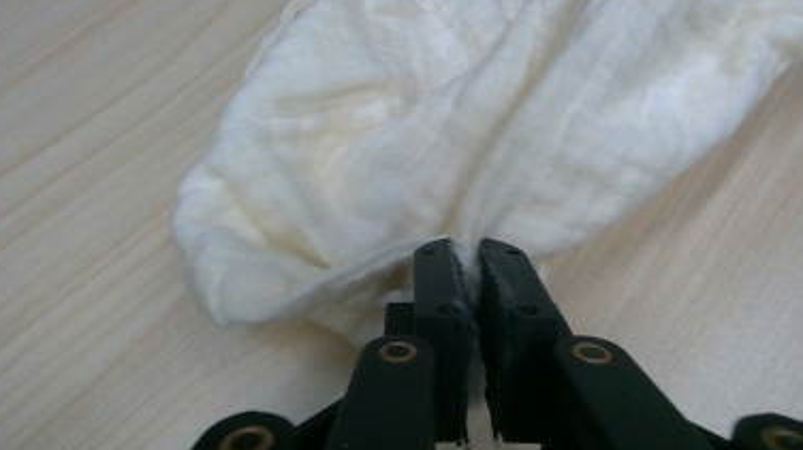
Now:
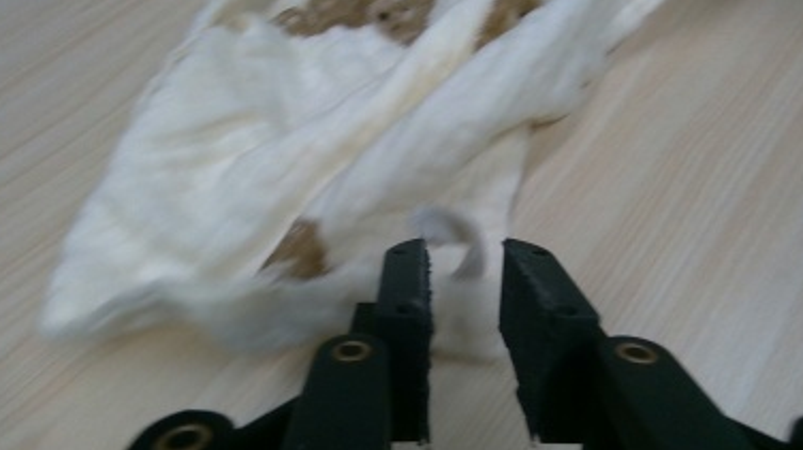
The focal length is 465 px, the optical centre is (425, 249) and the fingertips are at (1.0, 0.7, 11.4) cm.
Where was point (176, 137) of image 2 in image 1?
[304, 106]
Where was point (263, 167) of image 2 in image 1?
[396, 147]
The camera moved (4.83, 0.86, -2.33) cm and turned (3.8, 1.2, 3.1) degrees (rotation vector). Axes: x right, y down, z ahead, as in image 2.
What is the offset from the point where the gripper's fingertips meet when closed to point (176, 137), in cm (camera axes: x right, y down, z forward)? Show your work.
Same point in image 1: (304, 106)
Lens distortion: small
Without the rotation = (304, 106) rotated by (-3.8, -1.2, -3.1) degrees = (289, 145)
Shift in x = 289 - 176 = 113 px
Pixels from centre = 289 - 425 = -136 px
Depth = (focal length * move right - pixels from centre * move ahead) / shift = (465 * 4.83 - (-136) * (-2.33)) / 113 = (2245.95 - 316.88) / 113 = 1929.07 / 113 = 17.1 cm
Right of the camera = (x - centre x) * depth / focal length = (176 - 425) * 17.1 / 465 = -9.2 cm
Down from the camera = (y - centre y) * depth / focal length = (137 - 249) * 17.1 / 465 = -4.1 cm
Offset = (right, down, depth) - fingertips = (-9.2, -4.1, 17.1) - (1.0, 0.7, 11.4) = (-10.2, -4.8, 5.7) cm
If I closed now, would that point be between the fingertips? no
